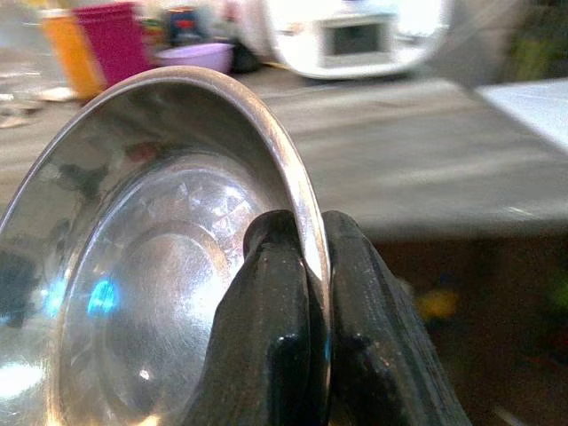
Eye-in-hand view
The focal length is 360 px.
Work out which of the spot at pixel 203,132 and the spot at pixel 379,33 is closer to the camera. spot at pixel 203,132
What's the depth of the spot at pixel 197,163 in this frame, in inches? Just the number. 5.7
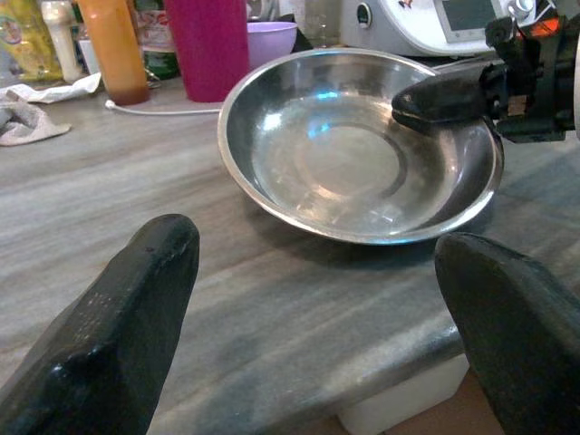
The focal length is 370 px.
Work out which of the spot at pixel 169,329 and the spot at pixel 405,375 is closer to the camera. spot at pixel 169,329
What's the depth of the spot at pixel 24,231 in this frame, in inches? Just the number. 8.4
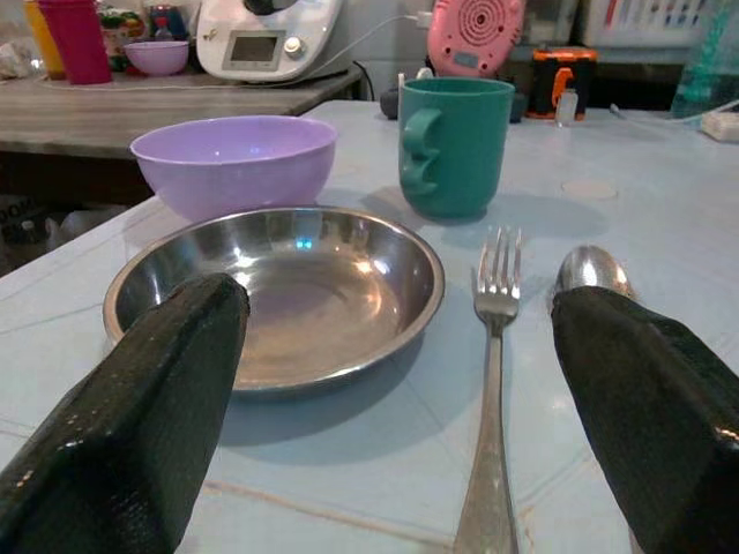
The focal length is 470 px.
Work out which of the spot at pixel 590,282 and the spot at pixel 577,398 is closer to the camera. spot at pixel 577,398
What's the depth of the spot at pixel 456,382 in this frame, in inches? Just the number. 8.0
